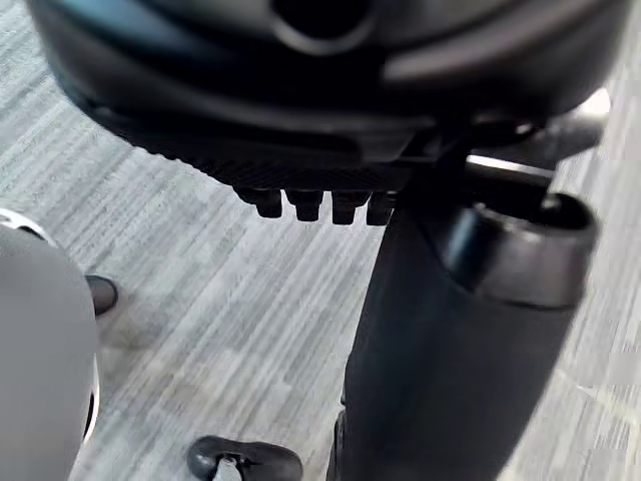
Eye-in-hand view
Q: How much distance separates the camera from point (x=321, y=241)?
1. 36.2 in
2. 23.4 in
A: 2
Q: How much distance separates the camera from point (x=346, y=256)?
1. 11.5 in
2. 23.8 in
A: 2
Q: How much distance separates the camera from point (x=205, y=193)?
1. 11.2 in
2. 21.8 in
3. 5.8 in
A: 2
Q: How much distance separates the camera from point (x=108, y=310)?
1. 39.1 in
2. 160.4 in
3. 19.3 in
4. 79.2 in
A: 3
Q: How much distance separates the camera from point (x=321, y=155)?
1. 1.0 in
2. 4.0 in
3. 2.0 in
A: 3
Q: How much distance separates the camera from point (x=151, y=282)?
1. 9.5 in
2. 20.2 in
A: 2
